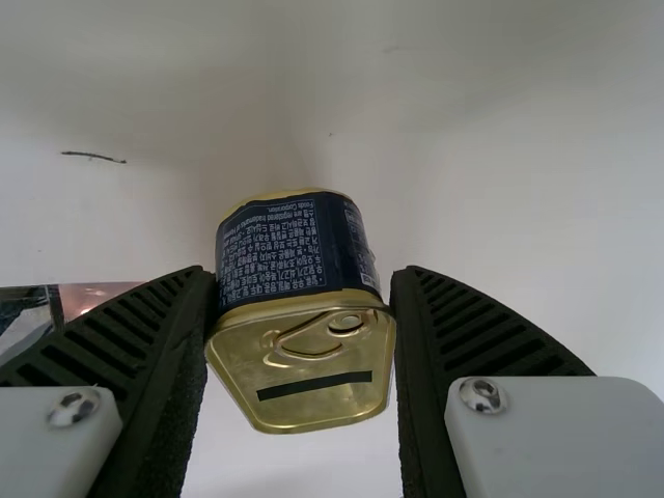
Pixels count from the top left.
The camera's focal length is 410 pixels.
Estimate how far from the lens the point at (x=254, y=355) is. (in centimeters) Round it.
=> The depth is 12 cm.
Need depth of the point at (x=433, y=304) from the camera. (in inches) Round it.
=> Somewhere near 4 in.
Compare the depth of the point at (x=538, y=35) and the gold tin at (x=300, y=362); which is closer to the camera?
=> The gold tin at (x=300, y=362), by the look of it.
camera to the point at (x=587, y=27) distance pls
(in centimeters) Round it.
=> 19 cm.
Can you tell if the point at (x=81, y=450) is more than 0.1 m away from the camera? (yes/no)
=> No
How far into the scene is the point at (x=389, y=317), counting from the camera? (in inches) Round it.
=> The depth is 5 in.
